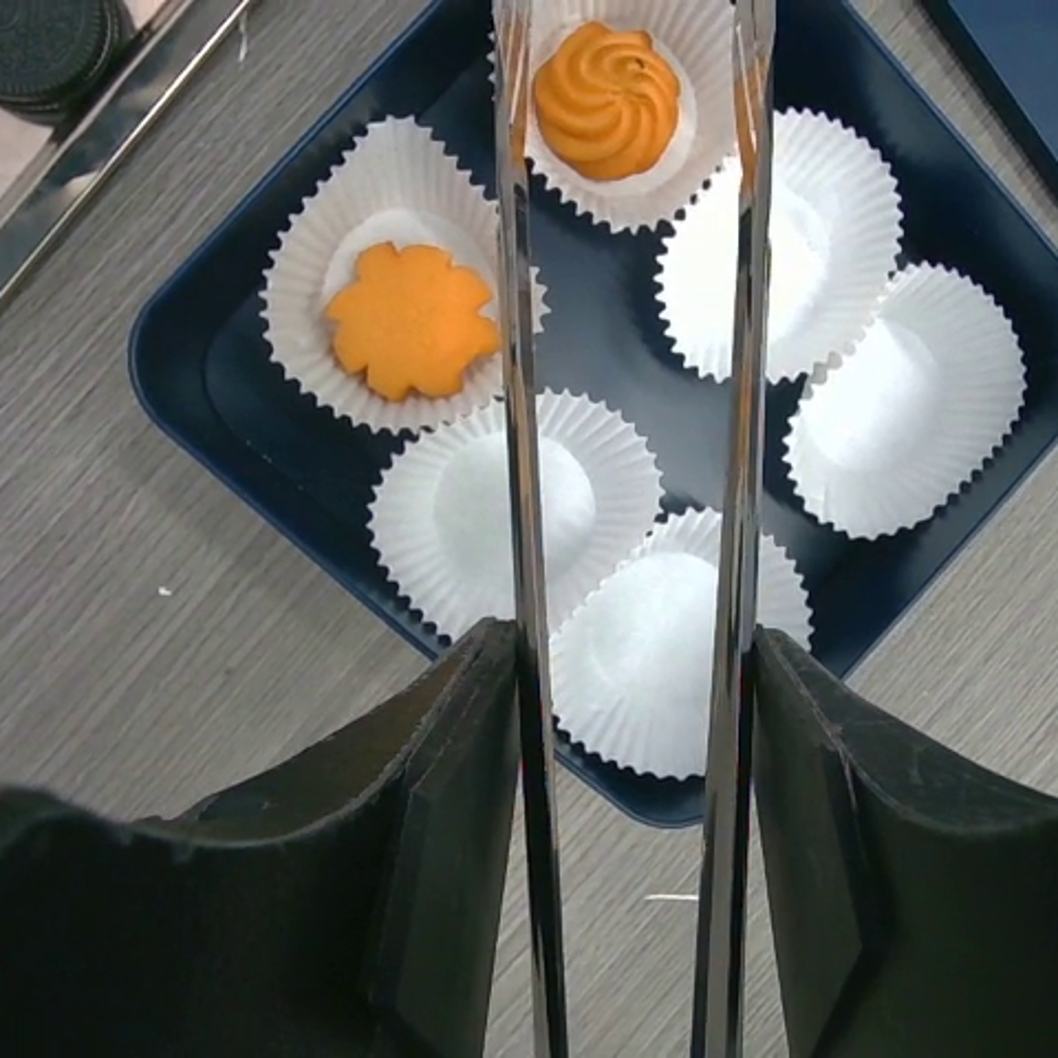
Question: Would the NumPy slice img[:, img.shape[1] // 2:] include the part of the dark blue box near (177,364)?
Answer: No.

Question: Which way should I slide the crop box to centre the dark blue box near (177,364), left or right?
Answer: Left.

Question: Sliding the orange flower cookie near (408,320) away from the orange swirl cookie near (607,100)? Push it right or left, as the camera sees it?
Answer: Left.

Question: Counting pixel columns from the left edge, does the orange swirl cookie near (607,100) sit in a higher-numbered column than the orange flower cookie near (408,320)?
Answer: Yes.

